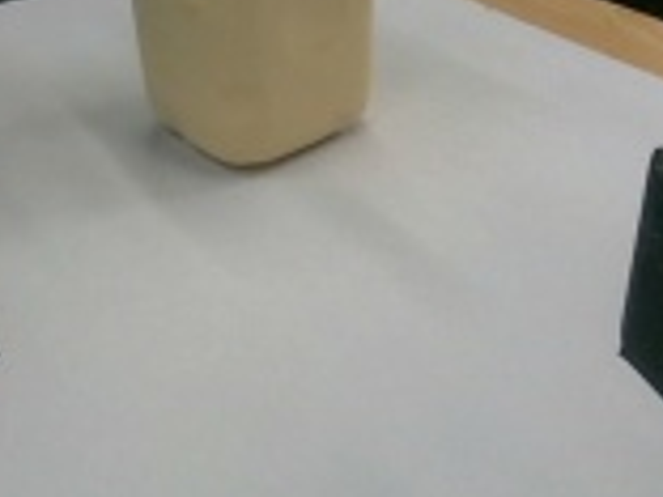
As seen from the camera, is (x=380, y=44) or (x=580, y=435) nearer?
(x=580, y=435)

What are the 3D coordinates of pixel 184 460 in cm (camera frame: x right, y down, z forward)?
(-4.2, 6.1, 26.2)

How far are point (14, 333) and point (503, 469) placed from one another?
0.166 meters

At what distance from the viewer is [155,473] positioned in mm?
258

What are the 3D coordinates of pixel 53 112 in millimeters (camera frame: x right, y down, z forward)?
(-138, -67, 444)

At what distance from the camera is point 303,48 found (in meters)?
0.368

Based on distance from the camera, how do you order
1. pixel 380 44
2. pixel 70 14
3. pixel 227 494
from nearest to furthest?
pixel 227 494 < pixel 380 44 < pixel 70 14

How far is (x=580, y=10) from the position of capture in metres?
0.582

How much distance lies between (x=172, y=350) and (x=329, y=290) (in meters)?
0.061

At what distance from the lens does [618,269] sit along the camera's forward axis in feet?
1.101

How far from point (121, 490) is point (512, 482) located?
10.7 cm

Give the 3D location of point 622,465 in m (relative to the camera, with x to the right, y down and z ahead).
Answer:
(0.079, 0.059, 0.263)

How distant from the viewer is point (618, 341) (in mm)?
305

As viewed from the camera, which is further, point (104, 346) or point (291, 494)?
point (104, 346)

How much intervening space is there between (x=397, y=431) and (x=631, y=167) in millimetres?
181

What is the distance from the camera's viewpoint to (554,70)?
0.471 m

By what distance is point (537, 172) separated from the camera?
393mm

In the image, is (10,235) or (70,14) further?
(70,14)

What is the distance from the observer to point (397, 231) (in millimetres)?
357

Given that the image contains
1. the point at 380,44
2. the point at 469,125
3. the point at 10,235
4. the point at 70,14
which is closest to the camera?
the point at 10,235

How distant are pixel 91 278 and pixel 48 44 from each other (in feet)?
0.761

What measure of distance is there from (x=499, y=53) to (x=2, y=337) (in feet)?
0.983

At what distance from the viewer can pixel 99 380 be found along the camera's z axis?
28.9cm
